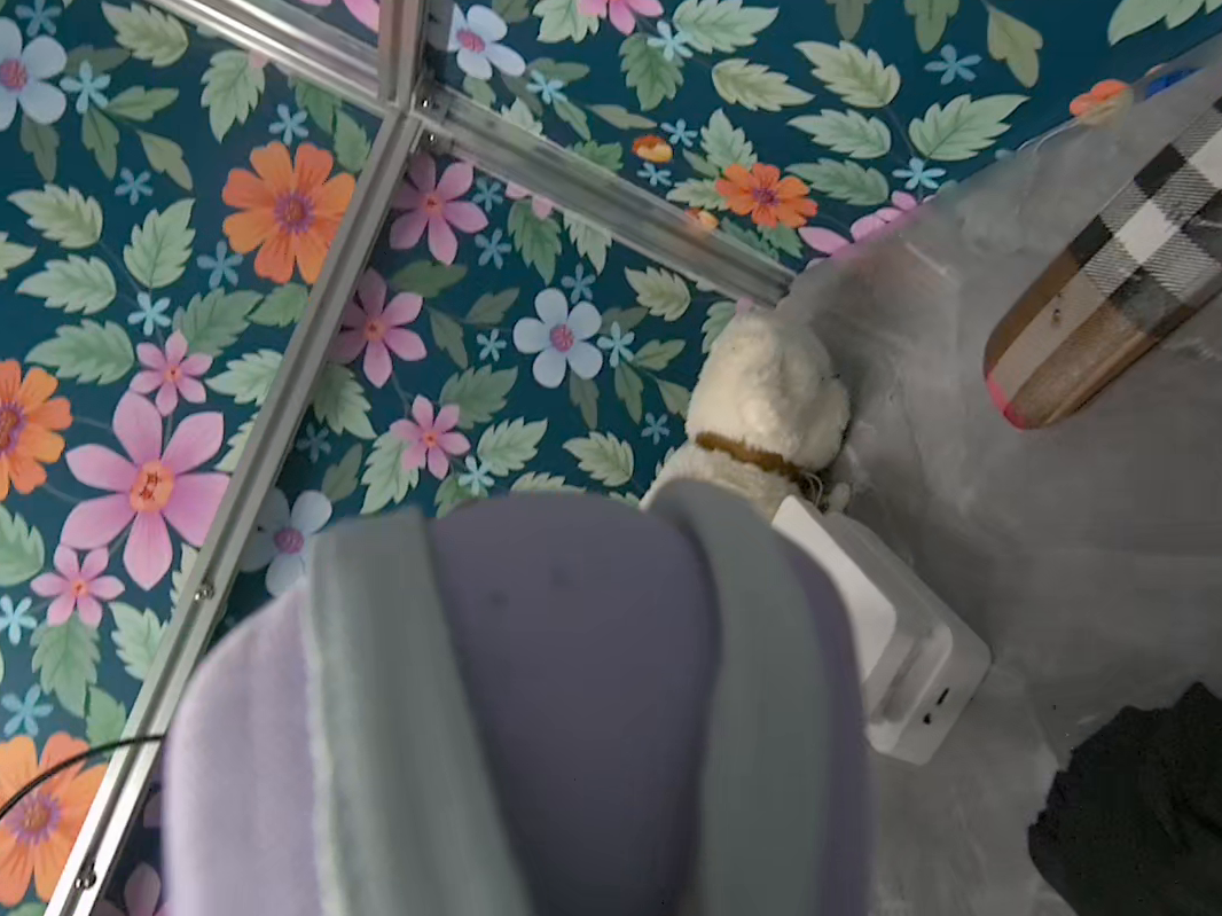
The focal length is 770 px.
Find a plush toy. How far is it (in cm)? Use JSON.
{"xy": [766, 416], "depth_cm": 48.8}
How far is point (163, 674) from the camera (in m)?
0.596
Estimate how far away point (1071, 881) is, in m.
0.237
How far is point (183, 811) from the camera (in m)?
0.077
